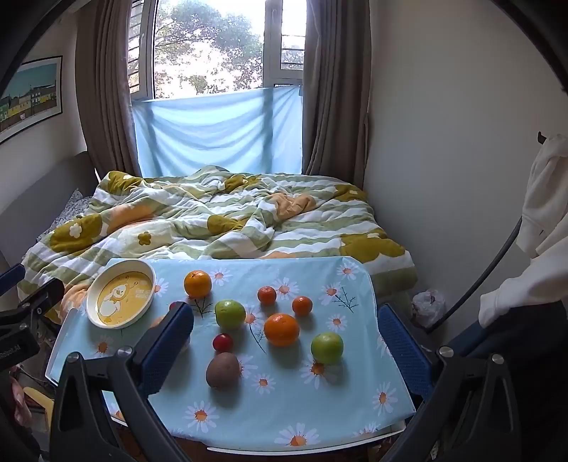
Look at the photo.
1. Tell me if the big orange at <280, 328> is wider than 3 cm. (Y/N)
Y
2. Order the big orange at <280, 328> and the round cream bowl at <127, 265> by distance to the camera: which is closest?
The big orange
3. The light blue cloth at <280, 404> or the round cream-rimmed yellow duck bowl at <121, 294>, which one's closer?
The light blue cloth
